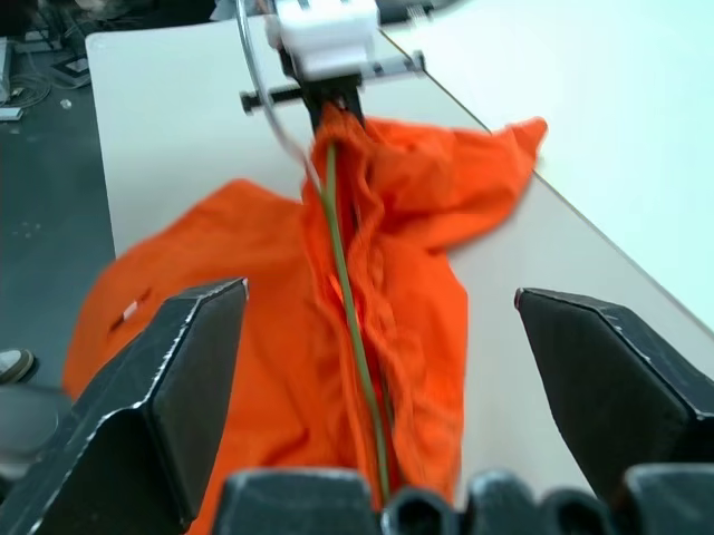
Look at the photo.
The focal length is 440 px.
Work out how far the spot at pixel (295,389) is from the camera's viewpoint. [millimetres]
I'd estimate 271 millimetres.
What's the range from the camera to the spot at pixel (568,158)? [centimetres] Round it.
It's roughly 43 centimetres from the lens.
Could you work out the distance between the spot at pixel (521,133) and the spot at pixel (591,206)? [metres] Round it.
0.09 metres or so.
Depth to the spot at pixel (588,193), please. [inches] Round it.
It's about 16 inches away.
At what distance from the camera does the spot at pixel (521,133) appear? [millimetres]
402 millimetres, roughly.
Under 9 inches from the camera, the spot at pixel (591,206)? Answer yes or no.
no
